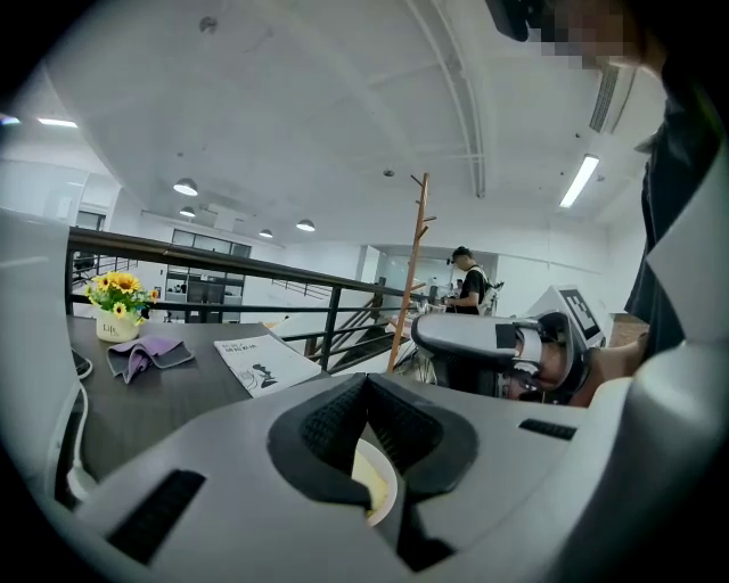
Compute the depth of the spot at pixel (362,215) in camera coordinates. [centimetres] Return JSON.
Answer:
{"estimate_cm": 438}
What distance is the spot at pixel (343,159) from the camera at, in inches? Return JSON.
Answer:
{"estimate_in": 113}
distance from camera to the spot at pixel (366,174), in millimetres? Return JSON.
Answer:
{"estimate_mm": 3260}
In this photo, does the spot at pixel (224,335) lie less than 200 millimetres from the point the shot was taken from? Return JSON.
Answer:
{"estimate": false}
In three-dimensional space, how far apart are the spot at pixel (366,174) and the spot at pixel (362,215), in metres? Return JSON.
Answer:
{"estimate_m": 1.22}
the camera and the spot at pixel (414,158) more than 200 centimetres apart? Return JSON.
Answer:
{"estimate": true}
